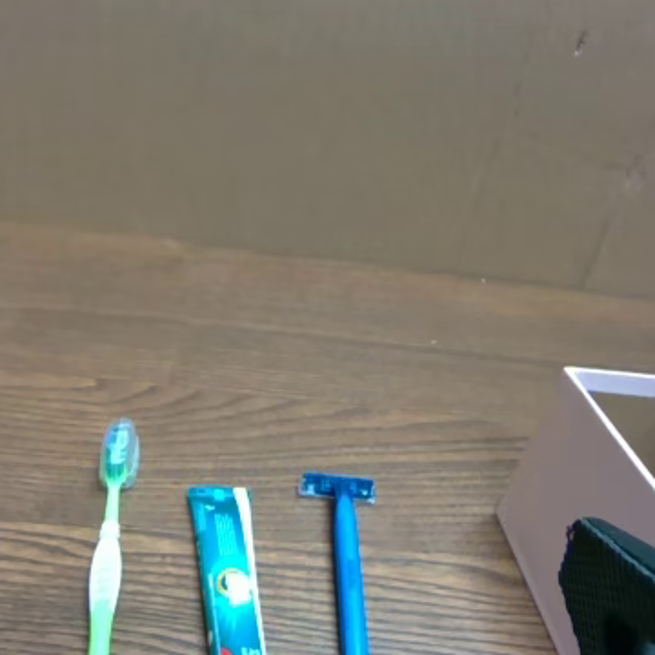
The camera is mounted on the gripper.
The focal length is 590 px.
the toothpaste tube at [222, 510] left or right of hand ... Left.
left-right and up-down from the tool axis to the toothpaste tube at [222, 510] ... Left: 2.8 centimetres, down: 14.3 centimetres.
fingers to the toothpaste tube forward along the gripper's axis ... 15.9 centimetres.
